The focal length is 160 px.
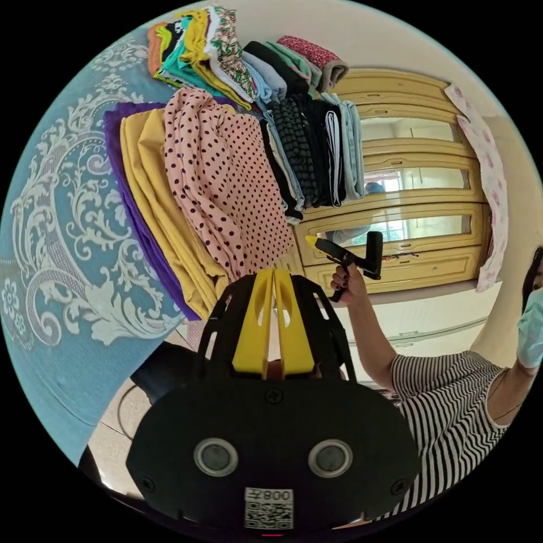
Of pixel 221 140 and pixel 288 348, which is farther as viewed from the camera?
pixel 221 140

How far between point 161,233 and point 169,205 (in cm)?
4.3

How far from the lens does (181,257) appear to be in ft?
0.681

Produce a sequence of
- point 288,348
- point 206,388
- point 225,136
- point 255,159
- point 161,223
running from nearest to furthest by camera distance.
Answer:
1. point 206,388
2. point 288,348
3. point 161,223
4. point 225,136
5. point 255,159

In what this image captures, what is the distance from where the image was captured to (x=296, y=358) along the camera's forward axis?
0.215 feet

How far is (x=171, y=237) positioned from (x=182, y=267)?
1.82 inches

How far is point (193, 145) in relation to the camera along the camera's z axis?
6.85 inches

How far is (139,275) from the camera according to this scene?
18.8 cm

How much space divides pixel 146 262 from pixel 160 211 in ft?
0.262

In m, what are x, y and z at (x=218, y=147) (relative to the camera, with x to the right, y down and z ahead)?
(-0.101, -0.229, 0.217)

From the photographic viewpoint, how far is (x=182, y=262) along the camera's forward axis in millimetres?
208

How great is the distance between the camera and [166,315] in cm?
22.2

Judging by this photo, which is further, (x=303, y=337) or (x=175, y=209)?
(x=175, y=209)

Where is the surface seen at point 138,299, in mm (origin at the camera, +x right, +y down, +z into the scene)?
(-201, 34, 182)

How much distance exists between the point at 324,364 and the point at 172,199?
267 millimetres

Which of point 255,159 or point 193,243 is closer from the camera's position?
point 193,243

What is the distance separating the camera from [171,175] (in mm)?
179

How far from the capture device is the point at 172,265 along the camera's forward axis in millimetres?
204

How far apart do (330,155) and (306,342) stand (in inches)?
22.86

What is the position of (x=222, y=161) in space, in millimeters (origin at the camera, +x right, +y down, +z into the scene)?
(-96, -211, 237)

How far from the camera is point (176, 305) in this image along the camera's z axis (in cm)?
24.1

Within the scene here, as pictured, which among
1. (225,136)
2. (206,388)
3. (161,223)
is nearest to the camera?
(206,388)

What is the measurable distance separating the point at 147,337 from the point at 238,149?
0.417 meters
